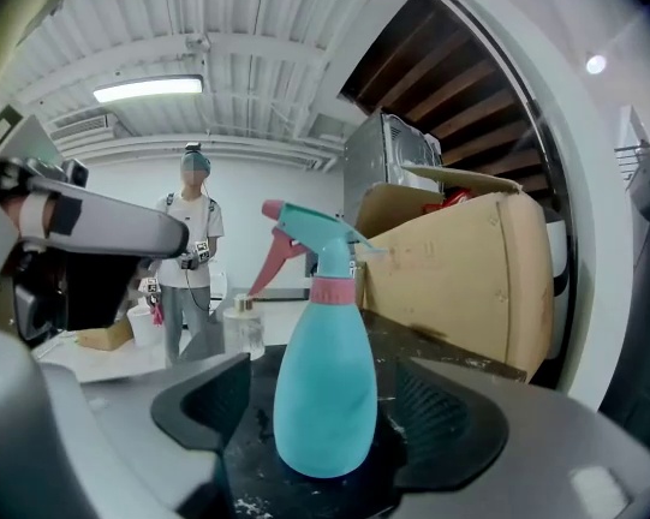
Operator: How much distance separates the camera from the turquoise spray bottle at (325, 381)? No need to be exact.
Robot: Somewhere near 10 cm.
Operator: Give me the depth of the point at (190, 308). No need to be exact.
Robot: Roughly 95 cm from the viewpoint.
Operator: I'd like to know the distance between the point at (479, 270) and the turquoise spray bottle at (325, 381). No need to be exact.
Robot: Just about 32 cm.
